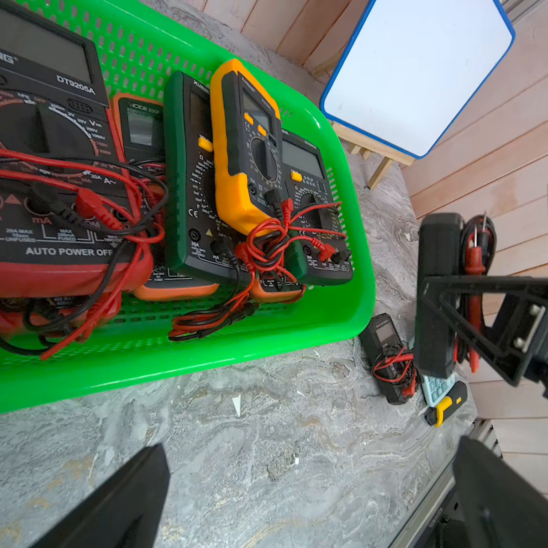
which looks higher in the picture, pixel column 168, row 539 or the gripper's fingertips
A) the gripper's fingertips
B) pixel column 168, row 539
A
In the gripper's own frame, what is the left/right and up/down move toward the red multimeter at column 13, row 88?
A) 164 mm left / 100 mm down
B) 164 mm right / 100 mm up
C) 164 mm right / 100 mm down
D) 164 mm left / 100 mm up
D
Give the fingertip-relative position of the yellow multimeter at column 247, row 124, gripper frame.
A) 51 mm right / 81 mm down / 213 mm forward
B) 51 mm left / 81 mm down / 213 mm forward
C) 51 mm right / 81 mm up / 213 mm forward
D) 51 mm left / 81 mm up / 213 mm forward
D
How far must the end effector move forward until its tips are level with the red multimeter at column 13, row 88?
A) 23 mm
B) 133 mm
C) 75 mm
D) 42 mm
B
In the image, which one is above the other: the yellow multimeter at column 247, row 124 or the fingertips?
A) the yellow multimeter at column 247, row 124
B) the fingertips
A
